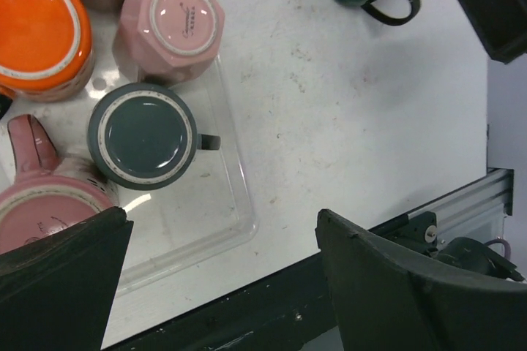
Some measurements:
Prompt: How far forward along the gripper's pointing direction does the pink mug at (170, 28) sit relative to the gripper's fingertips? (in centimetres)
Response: 13.2

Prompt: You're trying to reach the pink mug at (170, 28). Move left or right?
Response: left

